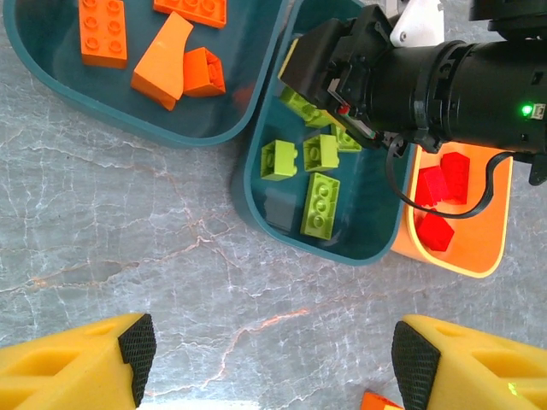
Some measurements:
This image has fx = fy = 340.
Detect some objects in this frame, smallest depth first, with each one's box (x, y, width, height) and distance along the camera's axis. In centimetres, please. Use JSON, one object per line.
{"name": "teal plastic bin", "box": [3, 0, 286, 148], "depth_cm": 23.9}
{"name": "orange lego brick", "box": [79, 0, 48, 69], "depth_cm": 25.6}
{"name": "orange lego brick", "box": [131, 13, 62, 97], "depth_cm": 26.0}
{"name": "orange lego brick", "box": [184, 47, 42, 50], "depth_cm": 27.9}
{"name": "green lego brick", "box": [261, 140, 36, 41], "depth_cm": 30.2}
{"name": "green lego brick", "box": [303, 134, 36, 38], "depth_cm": 32.6}
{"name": "teal plastic bin", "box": [231, 0, 183, 266], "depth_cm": 34.4}
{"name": "green lego brick", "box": [301, 173, 39, 67], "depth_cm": 34.8}
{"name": "red lego brick", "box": [415, 166, 36, 40], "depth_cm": 39.1}
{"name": "red lego brick", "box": [416, 214, 39, 37], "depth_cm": 40.1}
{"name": "orange plastic bin", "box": [391, 143, 122, 135], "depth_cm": 41.1}
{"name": "red lego brick", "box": [441, 152, 29, 52], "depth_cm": 43.2}

